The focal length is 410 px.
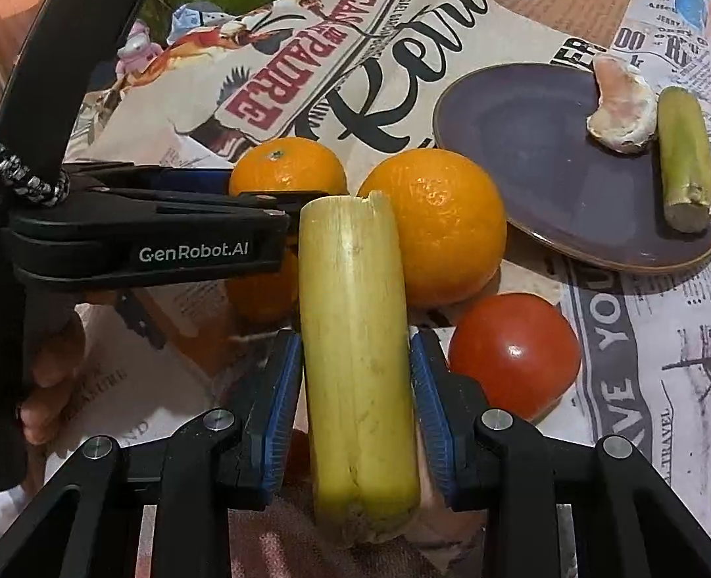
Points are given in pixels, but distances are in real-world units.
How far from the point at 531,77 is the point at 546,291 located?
175 mm

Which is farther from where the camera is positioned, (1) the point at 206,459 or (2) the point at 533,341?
(2) the point at 533,341

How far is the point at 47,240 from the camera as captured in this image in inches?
3.06

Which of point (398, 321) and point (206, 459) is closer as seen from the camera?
point (206, 459)

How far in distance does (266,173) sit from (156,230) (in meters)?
0.101

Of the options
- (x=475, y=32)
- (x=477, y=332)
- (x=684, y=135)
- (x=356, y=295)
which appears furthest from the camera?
(x=475, y=32)

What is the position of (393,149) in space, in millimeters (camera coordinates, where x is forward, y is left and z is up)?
(237, -23, 85)

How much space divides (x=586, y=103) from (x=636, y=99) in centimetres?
4.1

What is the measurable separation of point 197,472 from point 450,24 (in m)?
0.384

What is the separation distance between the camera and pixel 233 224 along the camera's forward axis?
113 millimetres

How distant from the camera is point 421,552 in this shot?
0.384 ft

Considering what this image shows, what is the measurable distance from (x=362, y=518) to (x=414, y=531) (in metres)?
0.043

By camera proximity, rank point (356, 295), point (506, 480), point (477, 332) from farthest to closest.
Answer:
point (477, 332), point (356, 295), point (506, 480)

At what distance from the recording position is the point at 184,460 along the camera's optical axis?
0.067 meters

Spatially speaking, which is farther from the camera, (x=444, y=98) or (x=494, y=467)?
(x=444, y=98)

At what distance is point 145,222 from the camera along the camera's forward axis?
9.3 cm

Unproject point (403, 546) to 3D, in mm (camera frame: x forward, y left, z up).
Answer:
(119, -16, -89)

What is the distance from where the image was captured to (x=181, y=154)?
254 mm

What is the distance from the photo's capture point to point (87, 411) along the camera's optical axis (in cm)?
14.7

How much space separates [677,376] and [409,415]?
0.435ft

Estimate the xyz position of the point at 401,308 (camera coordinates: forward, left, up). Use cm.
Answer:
(11.2, -1.3, -0.5)

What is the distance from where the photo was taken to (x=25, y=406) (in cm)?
11.5

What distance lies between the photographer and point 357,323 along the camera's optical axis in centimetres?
10.4
